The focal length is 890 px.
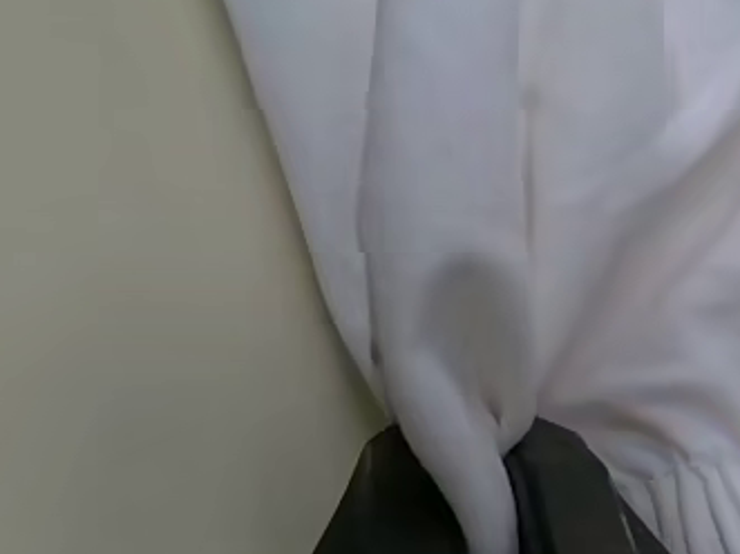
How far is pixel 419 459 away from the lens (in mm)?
72

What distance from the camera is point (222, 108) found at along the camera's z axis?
0.378 ft

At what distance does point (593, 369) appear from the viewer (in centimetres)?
8.9

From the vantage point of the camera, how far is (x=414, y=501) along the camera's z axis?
0.227 feet

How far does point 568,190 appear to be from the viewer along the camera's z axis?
92 millimetres

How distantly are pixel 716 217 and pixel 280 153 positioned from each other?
0.167 feet

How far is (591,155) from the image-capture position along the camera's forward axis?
95 mm

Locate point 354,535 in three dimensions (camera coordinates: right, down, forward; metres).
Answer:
(-0.001, 0.020, 0.067)

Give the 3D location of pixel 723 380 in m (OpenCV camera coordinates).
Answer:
(0.037, 0.011, 0.090)

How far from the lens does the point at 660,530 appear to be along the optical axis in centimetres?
8.6

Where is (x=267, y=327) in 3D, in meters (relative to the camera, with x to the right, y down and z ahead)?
(-0.012, 0.006, 0.106)

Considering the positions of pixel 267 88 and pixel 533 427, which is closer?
pixel 533 427

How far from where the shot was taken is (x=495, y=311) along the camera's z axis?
7.4cm

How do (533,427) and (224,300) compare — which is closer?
(533,427)

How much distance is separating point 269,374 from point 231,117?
3.4 cm

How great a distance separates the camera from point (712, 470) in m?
0.087

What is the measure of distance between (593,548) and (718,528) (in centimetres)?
2.6
